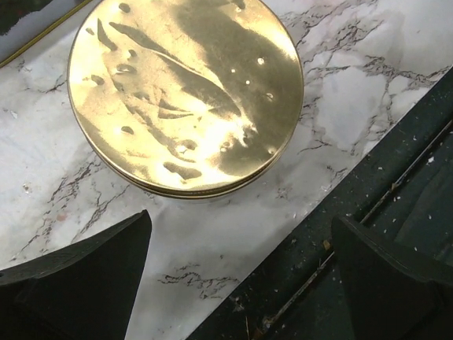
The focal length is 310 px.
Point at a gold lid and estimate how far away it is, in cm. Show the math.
Pixel: (185, 86)
Edges: (70, 93), (302, 93)
Size in pixels = 302 - 70 = 232 px
Physical size: about 8.0 cm
Depth = focal length * physical size / size in pixels = 310 * 8.0 / 232 = 10.7 cm
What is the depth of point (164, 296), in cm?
15.9
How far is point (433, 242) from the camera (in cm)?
18.7
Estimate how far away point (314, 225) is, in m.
0.179
